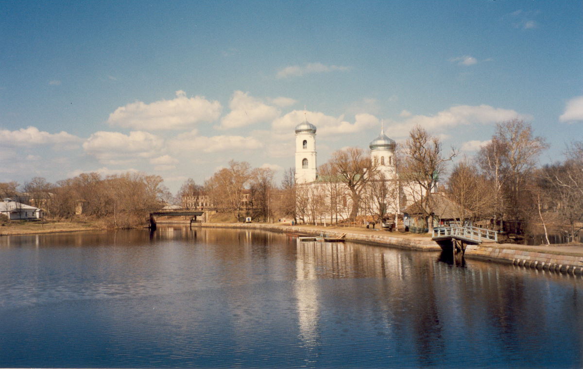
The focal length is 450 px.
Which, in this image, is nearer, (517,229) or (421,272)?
(421,272)

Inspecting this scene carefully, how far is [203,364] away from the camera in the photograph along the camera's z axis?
38.4 ft

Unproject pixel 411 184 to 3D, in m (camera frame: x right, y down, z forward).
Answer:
(11.71, -0.02, 44.25)

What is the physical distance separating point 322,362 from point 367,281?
11.5m

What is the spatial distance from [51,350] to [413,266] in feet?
66.3

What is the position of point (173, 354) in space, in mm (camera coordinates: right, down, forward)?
(-3235, 4656, 12422)

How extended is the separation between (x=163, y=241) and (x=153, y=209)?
29933 millimetres

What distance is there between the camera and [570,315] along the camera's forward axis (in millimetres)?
15438

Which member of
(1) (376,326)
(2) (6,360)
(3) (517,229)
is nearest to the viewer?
(2) (6,360)

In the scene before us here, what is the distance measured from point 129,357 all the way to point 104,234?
5422cm

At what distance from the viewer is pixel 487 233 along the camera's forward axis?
30828 millimetres

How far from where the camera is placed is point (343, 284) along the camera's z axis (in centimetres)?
2211

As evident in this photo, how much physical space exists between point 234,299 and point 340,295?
4.51 metres

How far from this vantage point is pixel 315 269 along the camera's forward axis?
2739cm

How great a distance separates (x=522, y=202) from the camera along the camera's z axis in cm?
4200

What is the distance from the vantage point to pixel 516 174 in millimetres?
43344

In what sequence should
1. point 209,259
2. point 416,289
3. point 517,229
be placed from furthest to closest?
point 517,229, point 209,259, point 416,289

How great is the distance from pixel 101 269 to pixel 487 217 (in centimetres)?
3116

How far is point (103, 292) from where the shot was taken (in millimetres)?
20984

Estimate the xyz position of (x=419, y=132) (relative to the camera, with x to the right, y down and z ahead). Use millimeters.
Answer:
(11228, -4538, 39844)

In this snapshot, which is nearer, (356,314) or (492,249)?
(356,314)

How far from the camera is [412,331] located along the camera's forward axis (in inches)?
559
